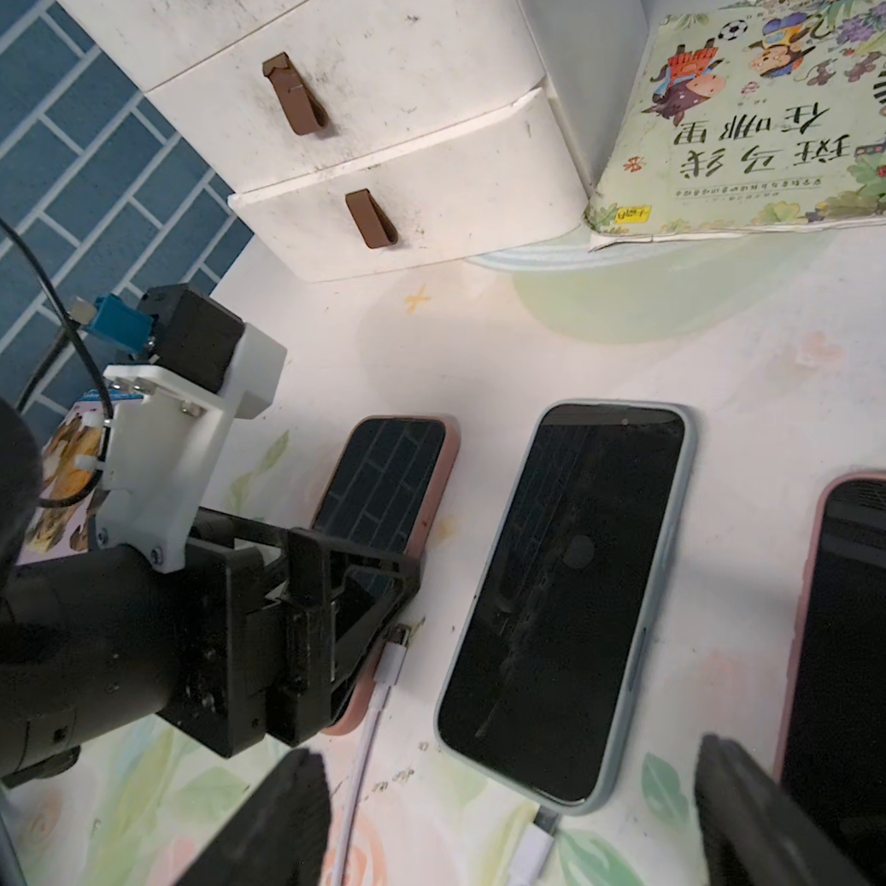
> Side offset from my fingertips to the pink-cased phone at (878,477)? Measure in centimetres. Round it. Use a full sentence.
To line the gripper up with the pink-cased phone at (878,477), it needs to move 13 centimetres right.
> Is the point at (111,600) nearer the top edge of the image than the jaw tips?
Yes.
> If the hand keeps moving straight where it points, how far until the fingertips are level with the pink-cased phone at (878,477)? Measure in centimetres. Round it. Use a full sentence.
Only counting the approach direction, the pink-cased phone at (878,477) is forward of the fingertip plane by 11 centimetres.
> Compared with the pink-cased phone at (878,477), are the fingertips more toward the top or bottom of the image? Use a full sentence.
The fingertips are closer to the bottom edge than the pink-cased phone at (878,477).
